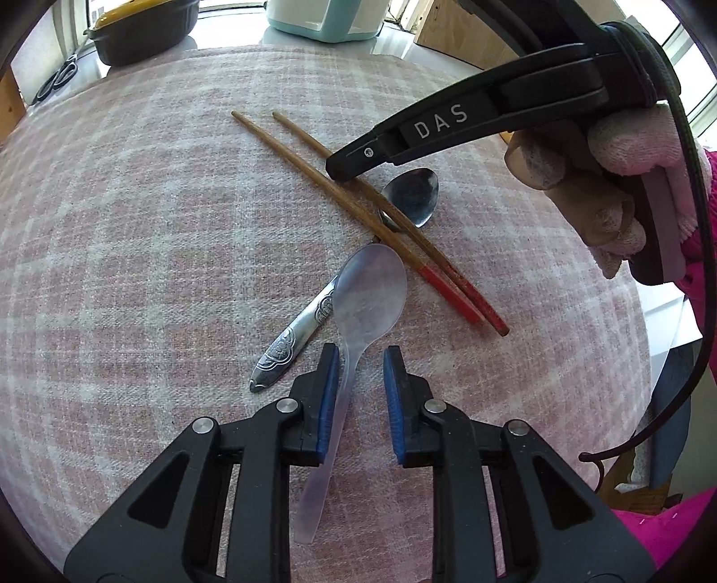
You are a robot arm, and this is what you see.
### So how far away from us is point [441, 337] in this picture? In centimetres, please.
14.6

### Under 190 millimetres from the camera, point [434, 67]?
No.

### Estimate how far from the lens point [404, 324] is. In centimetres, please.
14.3

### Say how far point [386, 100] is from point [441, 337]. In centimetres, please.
21.3

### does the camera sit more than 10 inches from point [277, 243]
No.

